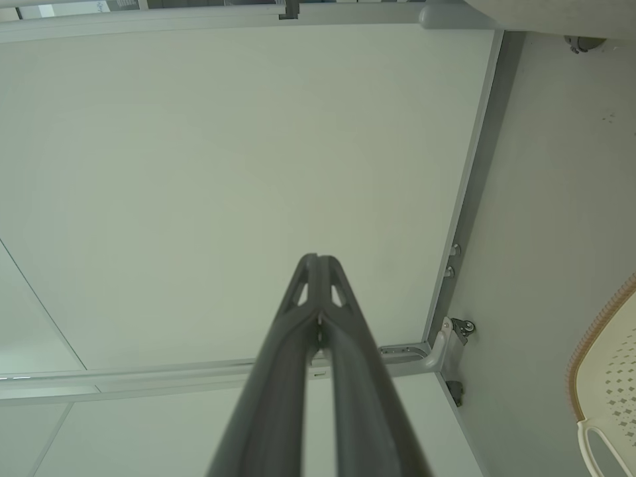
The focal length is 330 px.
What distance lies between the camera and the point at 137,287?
90.1 cm

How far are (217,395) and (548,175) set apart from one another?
1048mm

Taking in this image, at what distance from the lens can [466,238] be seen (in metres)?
0.96

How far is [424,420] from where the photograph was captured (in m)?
0.90

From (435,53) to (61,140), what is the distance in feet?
2.65

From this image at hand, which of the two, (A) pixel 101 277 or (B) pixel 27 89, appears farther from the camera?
(A) pixel 101 277

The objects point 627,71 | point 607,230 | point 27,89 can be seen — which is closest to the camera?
point 627,71

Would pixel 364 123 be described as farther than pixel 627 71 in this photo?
Yes

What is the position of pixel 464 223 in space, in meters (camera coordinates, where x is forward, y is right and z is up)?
(0.956, 0.425, 0.042)

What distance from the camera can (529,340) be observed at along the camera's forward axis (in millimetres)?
729

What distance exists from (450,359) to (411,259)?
16.36 inches

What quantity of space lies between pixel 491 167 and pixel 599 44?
33.8cm

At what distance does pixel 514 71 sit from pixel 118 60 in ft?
2.68

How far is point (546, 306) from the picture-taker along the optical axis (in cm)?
66.8

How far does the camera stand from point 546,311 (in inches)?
26.35

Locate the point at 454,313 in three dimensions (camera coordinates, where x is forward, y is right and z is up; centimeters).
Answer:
(106.3, 43.9, -24.4)

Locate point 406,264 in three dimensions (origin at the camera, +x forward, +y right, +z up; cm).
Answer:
(94.9, 25.5, -7.5)

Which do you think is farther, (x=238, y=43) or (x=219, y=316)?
(x=219, y=316)

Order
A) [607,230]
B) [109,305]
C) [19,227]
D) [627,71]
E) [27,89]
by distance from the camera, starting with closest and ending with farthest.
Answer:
[627,71] → [607,230] → [27,89] → [19,227] → [109,305]

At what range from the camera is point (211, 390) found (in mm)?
1025

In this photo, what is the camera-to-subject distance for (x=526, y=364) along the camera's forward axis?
0.74 m

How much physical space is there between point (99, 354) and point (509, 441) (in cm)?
122.7

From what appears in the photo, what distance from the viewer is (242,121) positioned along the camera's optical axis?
0.69 metres
